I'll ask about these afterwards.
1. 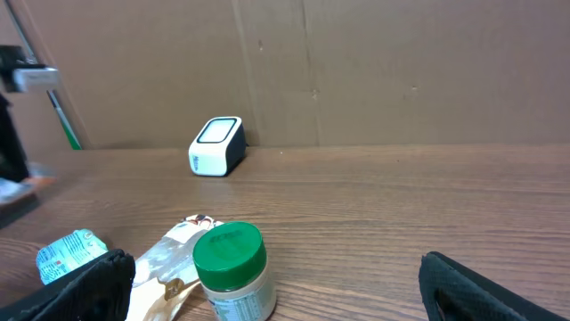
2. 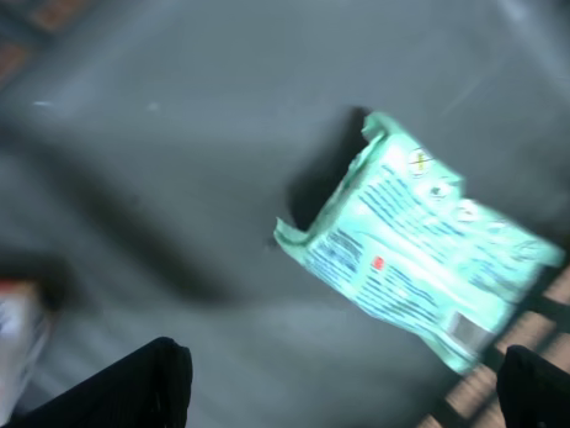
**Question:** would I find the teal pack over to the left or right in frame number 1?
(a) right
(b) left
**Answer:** b

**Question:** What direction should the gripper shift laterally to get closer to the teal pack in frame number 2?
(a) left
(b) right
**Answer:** b

